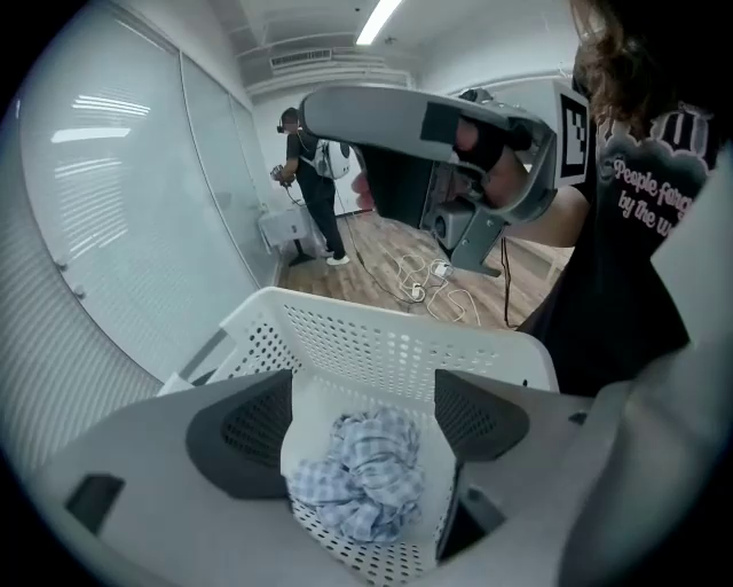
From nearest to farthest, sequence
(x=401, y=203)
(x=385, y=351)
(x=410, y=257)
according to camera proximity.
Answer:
(x=401, y=203), (x=385, y=351), (x=410, y=257)

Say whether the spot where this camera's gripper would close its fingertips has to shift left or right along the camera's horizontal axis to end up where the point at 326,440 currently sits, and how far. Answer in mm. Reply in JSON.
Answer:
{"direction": "left", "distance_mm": 82}

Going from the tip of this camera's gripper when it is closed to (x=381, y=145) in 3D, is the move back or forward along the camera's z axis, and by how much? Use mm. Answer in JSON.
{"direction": "back", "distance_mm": 23}

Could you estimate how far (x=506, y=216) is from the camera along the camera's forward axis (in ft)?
0.333

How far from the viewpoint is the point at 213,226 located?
0.887 m

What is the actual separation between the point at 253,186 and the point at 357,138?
2.564m

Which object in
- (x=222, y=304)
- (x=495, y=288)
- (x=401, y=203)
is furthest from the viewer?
(x=495, y=288)

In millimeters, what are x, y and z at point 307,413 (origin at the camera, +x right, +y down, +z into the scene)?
(-122, 251, 301)

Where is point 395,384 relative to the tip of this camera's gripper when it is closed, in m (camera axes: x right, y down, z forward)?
(0.039, 0.103, 0.156)

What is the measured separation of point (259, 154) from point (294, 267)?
2.152 m

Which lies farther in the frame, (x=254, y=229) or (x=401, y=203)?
(x=254, y=229)

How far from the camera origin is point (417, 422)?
10.02 inches

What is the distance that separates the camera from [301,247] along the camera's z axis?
2.322 m

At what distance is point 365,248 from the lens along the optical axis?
92.67 inches

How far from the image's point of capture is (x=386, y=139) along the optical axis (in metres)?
0.082

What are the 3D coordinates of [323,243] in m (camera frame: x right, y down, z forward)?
(-0.567, -0.615, 2.175)

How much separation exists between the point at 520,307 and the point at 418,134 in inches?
68.56

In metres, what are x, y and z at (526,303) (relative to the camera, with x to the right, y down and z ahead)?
(1.420, 0.111, 1.226)

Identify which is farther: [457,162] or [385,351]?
[385,351]

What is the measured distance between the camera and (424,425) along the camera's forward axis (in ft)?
0.811

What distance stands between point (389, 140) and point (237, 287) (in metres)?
1.371

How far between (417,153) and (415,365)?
22.3cm

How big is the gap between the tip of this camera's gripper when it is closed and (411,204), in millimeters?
133

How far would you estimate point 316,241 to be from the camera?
2102 millimetres

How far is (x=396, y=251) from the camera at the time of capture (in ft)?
7.107

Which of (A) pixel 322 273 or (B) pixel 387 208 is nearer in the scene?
(B) pixel 387 208

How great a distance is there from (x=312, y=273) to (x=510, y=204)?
2.156m
